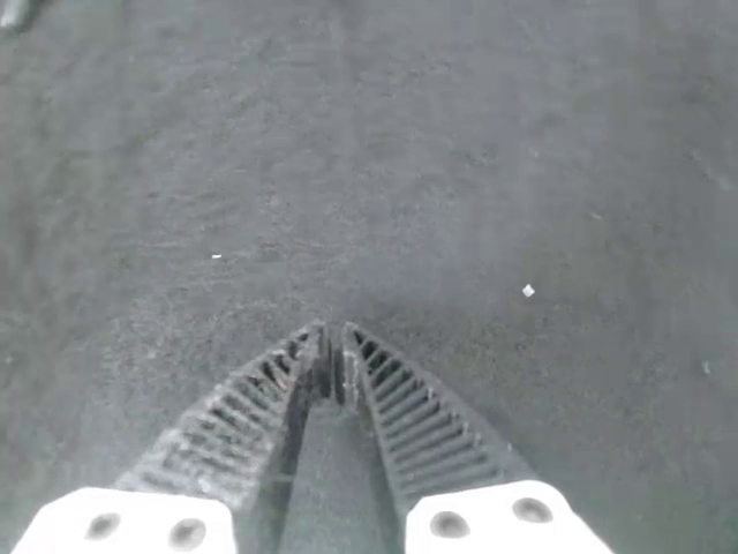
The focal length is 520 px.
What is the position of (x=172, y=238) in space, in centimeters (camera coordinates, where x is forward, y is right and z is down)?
(13.7, -5.0, -0.8)

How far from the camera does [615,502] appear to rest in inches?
5.25

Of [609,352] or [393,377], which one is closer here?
[393,377]

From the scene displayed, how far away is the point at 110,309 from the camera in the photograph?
13.5cm

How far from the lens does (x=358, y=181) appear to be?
0.14m

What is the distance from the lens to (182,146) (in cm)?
13.9

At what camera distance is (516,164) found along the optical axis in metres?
0.14

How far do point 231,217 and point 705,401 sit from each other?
0.432ft

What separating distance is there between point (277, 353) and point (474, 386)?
0.05m

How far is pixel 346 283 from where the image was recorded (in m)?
0.14

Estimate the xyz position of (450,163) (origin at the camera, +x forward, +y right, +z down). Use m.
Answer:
(0.139, 0.023, -0.028)

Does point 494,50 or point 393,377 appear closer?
point 393,377

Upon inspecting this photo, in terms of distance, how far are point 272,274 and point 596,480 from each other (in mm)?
98

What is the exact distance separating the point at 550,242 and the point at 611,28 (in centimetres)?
6.1

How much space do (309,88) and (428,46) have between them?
0.03m

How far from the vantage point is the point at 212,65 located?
0.461ft

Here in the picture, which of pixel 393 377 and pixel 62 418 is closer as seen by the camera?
pixel 393 377

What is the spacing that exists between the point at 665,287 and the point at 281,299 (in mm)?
101

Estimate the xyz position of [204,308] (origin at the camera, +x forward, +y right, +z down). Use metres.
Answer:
(0.136, -0.041, 0.010)

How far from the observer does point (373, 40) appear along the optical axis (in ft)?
0.46

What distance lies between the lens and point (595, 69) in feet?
0.46
